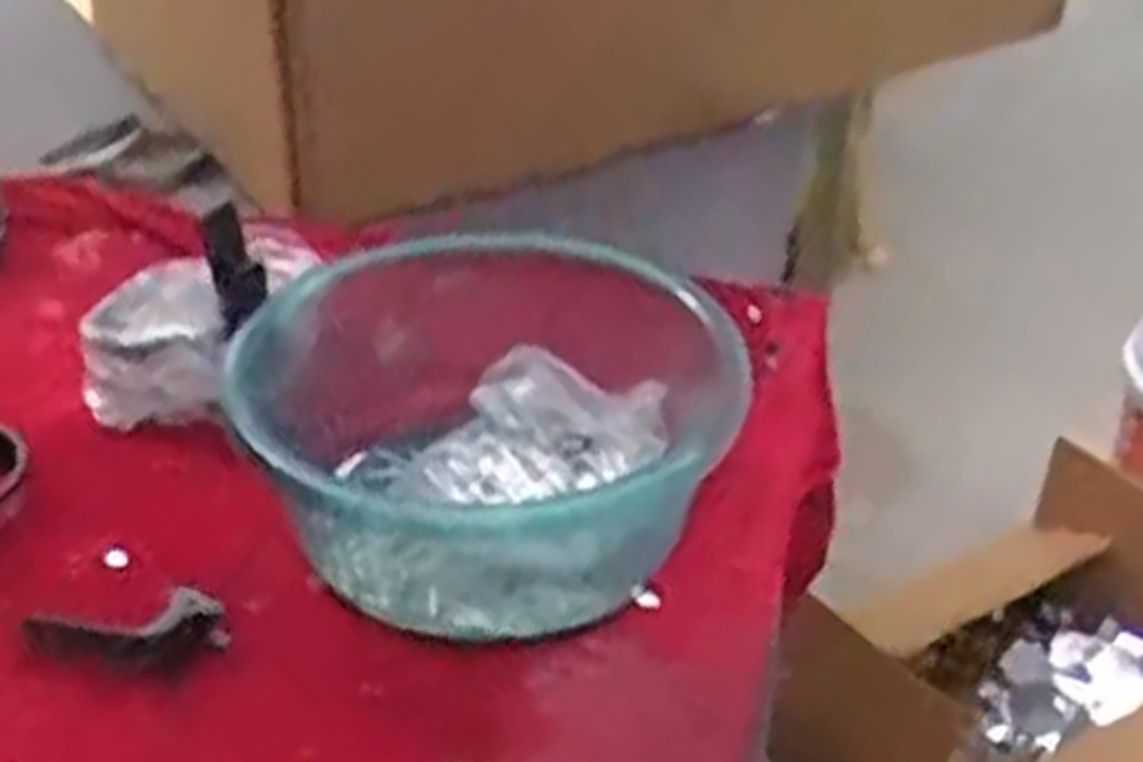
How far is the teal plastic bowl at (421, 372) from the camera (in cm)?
65.2
